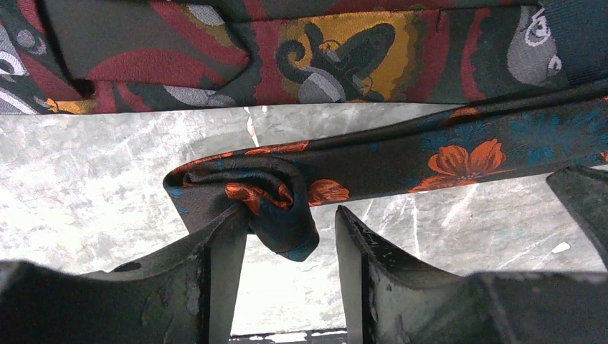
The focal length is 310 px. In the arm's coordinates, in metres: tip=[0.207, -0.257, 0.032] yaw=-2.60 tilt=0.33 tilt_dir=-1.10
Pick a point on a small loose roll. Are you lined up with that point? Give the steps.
Small loose roll: at (269, 193)
Going straight down, the gripper lands at: (290, 210)
Offset right in the image ≈ -0.009 m
Offset up in the image ≈ 0.014 m
Image right, in the arm's axes = (cos(yaw), sin(yaw)) = (cos(-2.60), sin(-2.60)) = (-0.857, -0.516)
Image up, in the arm's axes = (-sin(yaw), cos(yaw)) = (0.516, -0.857)
Move = offset right × image right + offset up × image up = -0.009 × (-0.857, -0.516) + 0.014 × (0.516, -0.857) = (0.015, -0.007) m
Target = tip + move = (0.207, -0.257) + (0.015, -0.007) = (0.222, -0.264) m
Length of the move = √(0.015² + (-0.007)²) = 0.017 m
Lined up (within 0.02 m)? 0.017 < 0.02, so yes
